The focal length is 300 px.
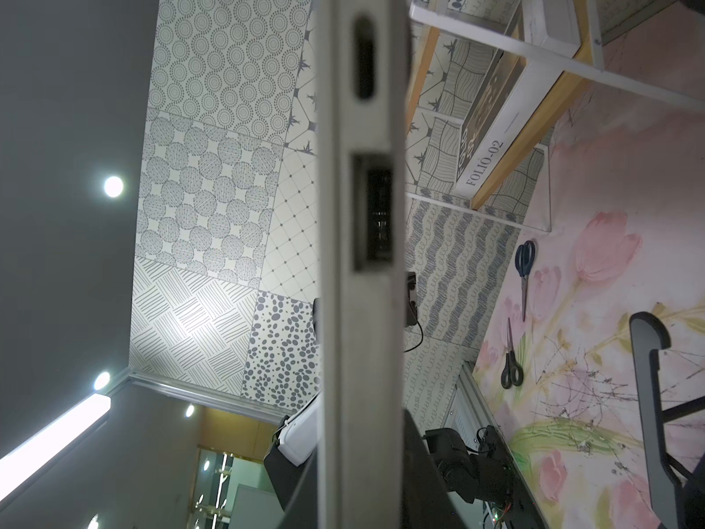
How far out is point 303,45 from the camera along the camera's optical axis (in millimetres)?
675

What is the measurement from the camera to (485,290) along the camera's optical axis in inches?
30.08

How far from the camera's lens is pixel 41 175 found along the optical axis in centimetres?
136.6

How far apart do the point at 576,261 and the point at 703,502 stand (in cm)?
30.5

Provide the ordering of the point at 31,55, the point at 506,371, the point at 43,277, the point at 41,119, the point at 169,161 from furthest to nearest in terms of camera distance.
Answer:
the point at 43,277
the point at 41,119
the point at 31,55
the point at 169,161
the point at 506,371

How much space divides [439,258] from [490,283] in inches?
5.92

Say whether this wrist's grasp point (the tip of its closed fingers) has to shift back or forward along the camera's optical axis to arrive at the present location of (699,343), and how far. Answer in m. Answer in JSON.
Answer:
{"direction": "forward", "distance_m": 0.187}

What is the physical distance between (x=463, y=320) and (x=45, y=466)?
37.17 inches

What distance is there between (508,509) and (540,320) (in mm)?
304

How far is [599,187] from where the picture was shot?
45.4cm

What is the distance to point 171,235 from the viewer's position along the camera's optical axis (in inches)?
31.17

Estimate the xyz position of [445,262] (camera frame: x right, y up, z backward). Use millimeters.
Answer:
(244, 7, -754)

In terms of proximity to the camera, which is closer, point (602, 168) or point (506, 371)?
point (602, 168)

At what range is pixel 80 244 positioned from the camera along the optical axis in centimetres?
167.9

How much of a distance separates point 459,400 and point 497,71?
0.711 meters

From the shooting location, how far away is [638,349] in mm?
229

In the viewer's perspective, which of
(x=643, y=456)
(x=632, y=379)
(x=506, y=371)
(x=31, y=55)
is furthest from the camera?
(x=31, y=55)

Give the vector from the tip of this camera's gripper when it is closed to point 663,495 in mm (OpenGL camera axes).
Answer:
(269, -140, -154)

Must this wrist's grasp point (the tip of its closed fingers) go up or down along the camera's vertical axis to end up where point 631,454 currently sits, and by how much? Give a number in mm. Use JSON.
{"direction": "down", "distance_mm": 153}

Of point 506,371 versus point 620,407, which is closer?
point 620,407

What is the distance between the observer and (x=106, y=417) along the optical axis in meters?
0.763

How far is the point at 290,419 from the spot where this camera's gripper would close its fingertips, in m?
0.525

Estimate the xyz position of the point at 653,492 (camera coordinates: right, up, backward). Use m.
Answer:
(0.278, -0.195, -0.262)

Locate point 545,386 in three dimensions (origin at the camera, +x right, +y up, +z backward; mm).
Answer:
(326, -192, -486)

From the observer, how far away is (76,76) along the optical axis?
4.444 feet

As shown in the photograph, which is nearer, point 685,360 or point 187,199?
point 685,360

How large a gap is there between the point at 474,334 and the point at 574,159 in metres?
0.455
